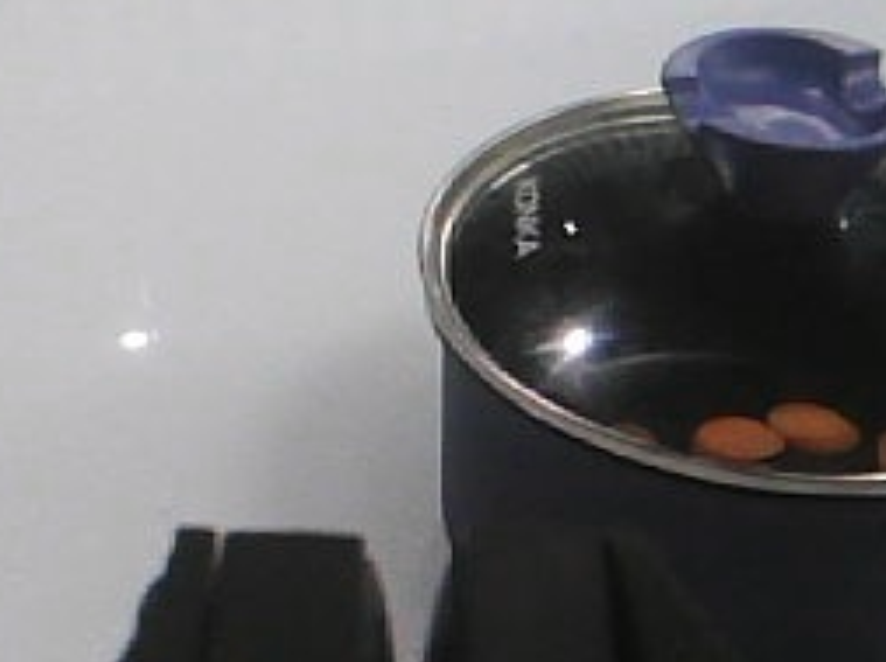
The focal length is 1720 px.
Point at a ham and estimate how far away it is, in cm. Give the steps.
Pixel: (814, 429)
Endpoints: (772, 429), (859, 429)
Size in the image = 859 - 772 = 87 px
Actual size ≈ 2.3 cm
Distance = focal length * actual size / size in the image = 1720 * 2.3 / 87 = 45.5 cm
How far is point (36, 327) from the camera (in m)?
0.549
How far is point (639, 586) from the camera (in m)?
0.106
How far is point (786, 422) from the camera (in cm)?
46.9
